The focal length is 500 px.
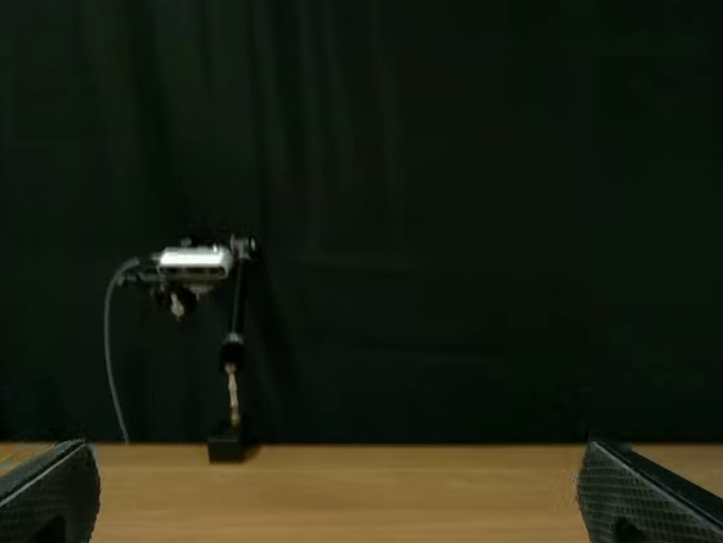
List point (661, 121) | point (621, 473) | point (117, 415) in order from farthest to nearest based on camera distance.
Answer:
point (117, 415)
point (661, 121)
point (621, 473)

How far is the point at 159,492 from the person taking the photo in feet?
1.865

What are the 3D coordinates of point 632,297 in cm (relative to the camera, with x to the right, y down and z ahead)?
(38.4, 3.7, 72.8)

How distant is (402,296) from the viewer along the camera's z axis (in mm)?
759

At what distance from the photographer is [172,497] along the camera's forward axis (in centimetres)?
55.6

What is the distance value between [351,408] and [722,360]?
0.541m

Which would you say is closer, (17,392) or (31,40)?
(31,40)

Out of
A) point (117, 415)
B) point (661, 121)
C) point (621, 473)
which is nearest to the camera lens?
point (621, 473)

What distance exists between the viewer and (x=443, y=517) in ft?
1.677

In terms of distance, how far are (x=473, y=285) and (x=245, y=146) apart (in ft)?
1.309

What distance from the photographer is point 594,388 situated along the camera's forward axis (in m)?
0.745

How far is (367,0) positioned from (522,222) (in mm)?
381

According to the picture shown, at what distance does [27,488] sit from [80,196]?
0.812m

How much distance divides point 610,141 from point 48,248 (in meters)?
0.861

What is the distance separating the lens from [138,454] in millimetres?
660

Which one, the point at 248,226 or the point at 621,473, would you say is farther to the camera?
the point at 248,226

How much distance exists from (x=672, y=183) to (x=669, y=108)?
0.100 m

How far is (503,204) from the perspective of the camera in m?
0.728

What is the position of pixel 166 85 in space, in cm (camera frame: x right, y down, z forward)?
(-29.2, -27.9, 74.1)

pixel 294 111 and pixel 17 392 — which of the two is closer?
pixel 294 111

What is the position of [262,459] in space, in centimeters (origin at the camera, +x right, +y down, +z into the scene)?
(-12.9, 24.6, 63.9)

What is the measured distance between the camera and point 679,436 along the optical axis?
746mm

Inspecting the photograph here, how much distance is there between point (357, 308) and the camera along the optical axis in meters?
0.769
